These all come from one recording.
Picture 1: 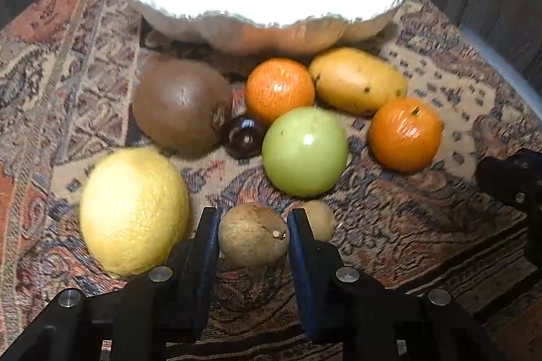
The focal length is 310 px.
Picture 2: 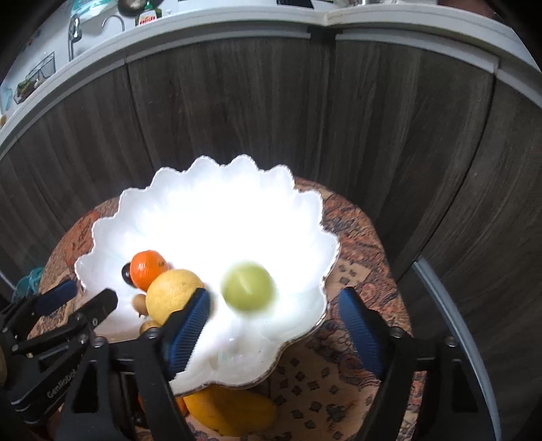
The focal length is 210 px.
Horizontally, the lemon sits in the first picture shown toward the left.
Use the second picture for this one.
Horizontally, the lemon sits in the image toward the left.
